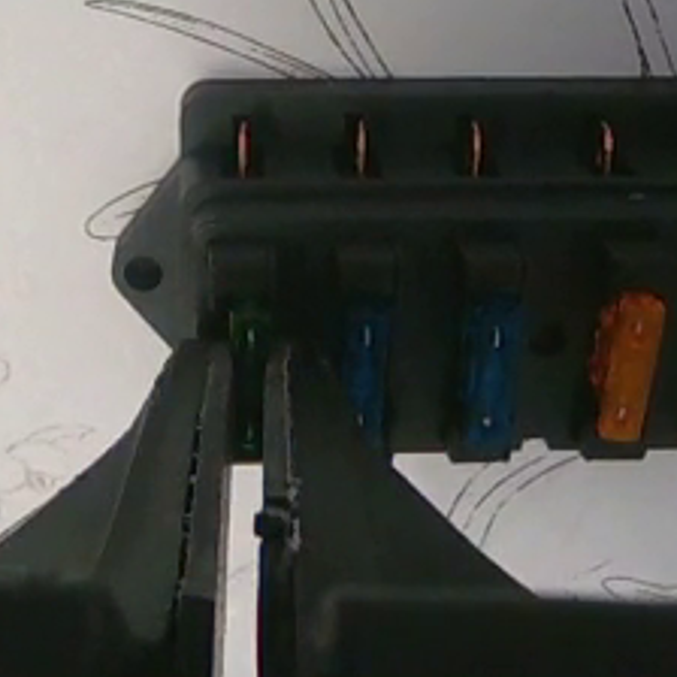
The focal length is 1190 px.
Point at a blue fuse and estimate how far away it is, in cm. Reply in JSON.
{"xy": [488, 397], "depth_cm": 14.8}
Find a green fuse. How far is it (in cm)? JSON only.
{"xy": [246, 318], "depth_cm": 14.7}
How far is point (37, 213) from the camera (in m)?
0.173
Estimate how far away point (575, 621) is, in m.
0.034
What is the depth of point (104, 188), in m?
0.172
